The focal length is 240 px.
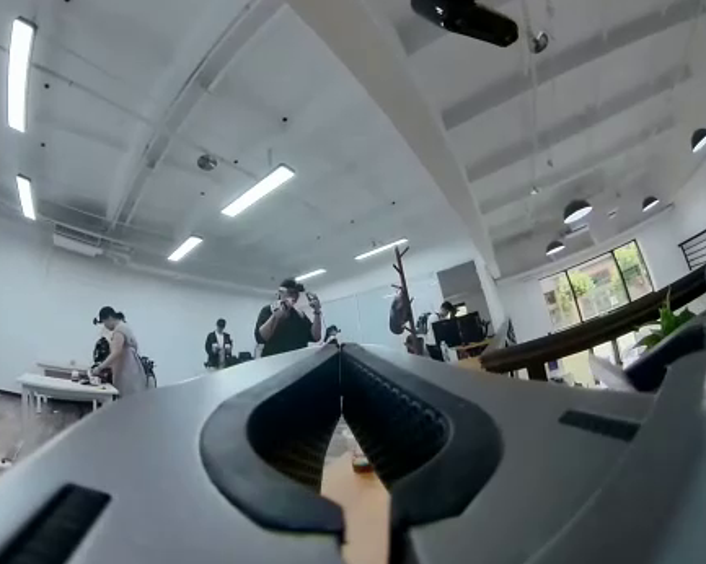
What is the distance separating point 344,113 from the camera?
256.5 cm

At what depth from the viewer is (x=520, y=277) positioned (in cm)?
607.3

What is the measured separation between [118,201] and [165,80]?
266.8 centimetres

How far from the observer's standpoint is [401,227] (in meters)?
6.084

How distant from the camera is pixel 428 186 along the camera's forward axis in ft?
14.711

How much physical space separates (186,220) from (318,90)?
3.692 m

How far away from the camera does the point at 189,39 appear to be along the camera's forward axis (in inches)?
47.63

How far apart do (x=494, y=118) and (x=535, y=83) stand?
0.784m

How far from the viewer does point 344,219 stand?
5.213 m

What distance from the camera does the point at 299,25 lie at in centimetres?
142.2

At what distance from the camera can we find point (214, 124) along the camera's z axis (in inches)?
91.43

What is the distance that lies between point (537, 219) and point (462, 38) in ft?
19.547

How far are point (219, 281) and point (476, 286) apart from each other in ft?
20.163

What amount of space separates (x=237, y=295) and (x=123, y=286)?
2.856m

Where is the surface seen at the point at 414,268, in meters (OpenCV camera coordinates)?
(1.500, -0.312, 5.938)

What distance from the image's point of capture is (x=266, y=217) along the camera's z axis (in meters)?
4.616

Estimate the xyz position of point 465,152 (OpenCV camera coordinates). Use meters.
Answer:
(1.946, -2.111, 3.594)

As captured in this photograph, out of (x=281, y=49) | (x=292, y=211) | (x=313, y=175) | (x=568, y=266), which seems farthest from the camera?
(x=568, y=266)

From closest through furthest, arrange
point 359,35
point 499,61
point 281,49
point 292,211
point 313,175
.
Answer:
point 359,35 < point 281,49 < point 499,61 < point 313,175 < point 292,211

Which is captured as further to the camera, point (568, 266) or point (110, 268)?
point (568, 266)

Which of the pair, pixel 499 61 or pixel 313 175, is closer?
pixel 499 61

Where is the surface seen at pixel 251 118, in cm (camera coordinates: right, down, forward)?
(-121.3, -191.3, 236.9)

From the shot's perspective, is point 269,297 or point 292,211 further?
point 269,297
